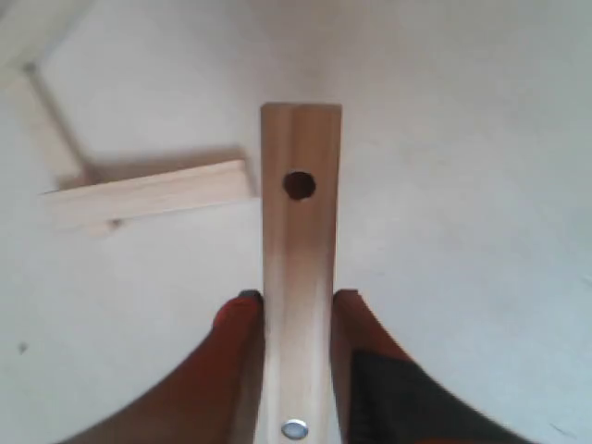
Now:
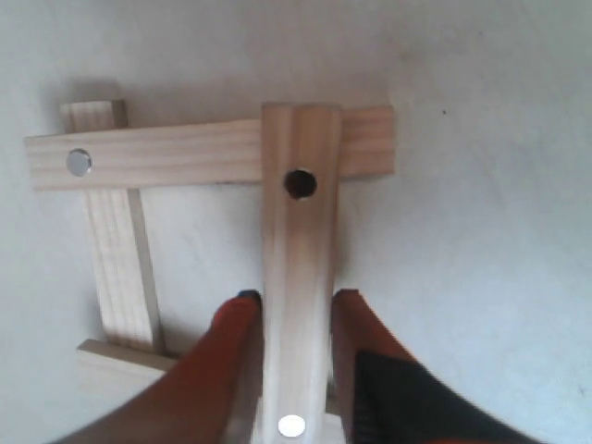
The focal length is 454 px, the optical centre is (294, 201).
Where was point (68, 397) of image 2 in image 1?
[47, 239]
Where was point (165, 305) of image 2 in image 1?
[96, 153]
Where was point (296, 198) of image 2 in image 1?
moved
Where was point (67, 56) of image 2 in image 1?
out of view
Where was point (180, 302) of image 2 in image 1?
[106, 149]
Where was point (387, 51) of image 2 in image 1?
out of view
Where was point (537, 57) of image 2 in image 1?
out of view
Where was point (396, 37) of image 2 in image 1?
out of view
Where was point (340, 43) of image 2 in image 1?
out of view
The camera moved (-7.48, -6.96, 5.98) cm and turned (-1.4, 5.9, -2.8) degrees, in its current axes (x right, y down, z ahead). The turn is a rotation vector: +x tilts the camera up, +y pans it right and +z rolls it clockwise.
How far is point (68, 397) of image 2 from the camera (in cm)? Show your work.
In image 1: (47, 239)
Lens distortion: small
Corrected for the turn = (47, 239) rotated by (1.4, -5.9, 2.8) degrees = (-18, 216)
Parallax in y = 216 - 397 = -181 px
Pixels from centre = 216 - 201 = 15 px
Depth = (focal length · move down - pixels from centre · move ahead) / parallax = (454 · (-6.96) - 15 · 5.98) / (-181) = (-3159.84 - 89.7) / (-181) = -3249.54 / (-181) = 18.0 cm
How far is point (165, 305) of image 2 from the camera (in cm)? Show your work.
In image 1: (96, 153)
Lens distortion: small
Corrected for the turn = (96, 153) rotated by (1.4, -5.9, 2.8) degrees = (40, 128)
Parallax in y = 128 - 305 = -177 px
Pixels from centre = 128 - 201 = -73 px
Depth = (focal length · move down - pixels from centre · move ahead) / parallax = (454 · (-6.96) - (-73) · 5.98) / (-177) = (-3159.84 - (-436.54)) / (-177) = -2723.3 / (-177) = 15.4 cm
